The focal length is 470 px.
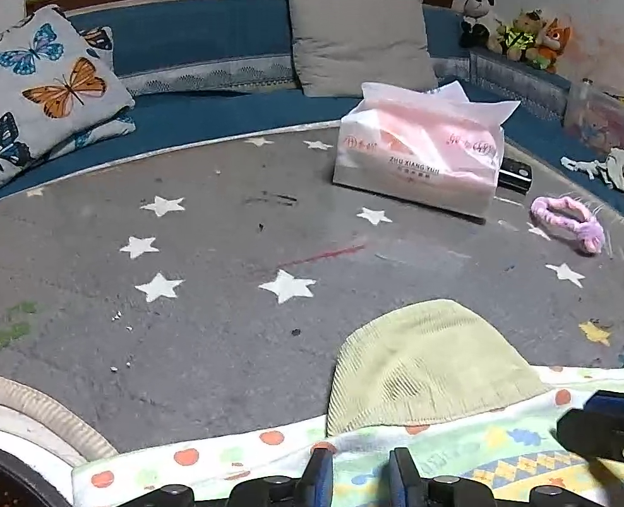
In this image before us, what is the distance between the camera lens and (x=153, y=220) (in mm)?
305

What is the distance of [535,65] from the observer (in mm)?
1779

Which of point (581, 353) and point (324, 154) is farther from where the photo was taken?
point (324, 154)

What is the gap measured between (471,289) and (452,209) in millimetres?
87

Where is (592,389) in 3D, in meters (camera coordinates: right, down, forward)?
(0.132, 0.059, 0.185)

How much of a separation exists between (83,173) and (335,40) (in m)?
1.480

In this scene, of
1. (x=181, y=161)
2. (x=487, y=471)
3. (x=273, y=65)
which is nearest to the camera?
(x=487, y=471)

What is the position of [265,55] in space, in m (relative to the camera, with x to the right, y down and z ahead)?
(-0.185, -0.746, 1.648)

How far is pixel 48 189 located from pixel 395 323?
0.991 feet

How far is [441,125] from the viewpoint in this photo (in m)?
0.320

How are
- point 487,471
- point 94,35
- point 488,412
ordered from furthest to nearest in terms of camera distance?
point 94,35 → point 488,412 → point 487,471

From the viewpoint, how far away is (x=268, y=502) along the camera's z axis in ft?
0.291

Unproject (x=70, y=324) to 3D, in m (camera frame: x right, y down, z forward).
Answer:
(-0.128, 0.032, 0.222)

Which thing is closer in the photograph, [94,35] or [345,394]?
[345,394]

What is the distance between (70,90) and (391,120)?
1143 mm

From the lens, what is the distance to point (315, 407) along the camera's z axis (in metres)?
0.191

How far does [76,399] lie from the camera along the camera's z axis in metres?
0.185

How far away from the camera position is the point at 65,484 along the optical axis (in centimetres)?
15.3

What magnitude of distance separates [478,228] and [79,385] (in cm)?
27.5

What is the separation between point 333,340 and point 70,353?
132 millimetres

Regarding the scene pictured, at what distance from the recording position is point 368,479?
0.142 metres

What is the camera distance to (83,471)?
0.496ft

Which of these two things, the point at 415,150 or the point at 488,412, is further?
the point at 415,150
